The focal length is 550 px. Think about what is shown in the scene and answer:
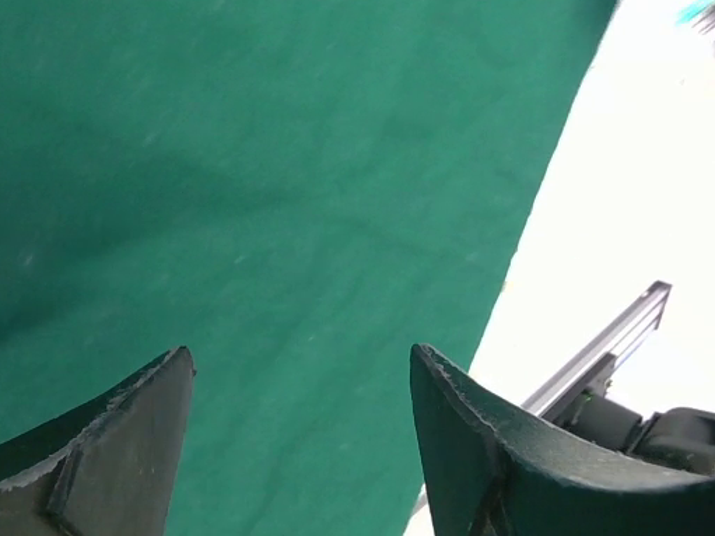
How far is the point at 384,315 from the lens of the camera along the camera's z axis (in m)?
0.282

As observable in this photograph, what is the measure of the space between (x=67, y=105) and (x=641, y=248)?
0.634 meters

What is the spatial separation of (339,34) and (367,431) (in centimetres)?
21.0

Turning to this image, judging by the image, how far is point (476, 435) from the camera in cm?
8.9

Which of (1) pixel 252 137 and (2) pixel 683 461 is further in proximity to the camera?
(2) pixel 683 461

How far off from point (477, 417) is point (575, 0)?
12.17 inches

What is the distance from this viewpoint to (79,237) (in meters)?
0.154

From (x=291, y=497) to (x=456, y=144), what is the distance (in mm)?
198

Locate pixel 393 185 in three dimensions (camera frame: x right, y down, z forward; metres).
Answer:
(0.016, -0.038, 0.252)

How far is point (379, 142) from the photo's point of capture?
23.5cm

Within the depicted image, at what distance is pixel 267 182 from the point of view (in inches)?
7.78

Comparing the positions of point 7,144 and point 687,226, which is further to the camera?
point 687,226

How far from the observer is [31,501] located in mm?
65

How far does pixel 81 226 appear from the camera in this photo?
15.3 cm

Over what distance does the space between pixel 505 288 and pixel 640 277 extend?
1.210ft

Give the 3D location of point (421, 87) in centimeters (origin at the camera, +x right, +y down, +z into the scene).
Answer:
(2.8, -8.1, 24.4)

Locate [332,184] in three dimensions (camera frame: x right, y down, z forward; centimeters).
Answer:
(-1.0, -3.4, 22.2)

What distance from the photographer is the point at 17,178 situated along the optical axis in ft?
0.448

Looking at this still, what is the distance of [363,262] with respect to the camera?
0.835 feet

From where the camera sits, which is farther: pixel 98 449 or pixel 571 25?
pixel 571 25

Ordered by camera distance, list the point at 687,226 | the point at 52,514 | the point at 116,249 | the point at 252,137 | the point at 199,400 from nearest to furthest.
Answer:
the point at 52,514 < the point at 116,249 < the point at 252,137 < the point at 199,400 < the point at 687,226

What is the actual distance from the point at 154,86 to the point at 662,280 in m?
0.790

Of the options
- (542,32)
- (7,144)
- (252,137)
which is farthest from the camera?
(542,32)
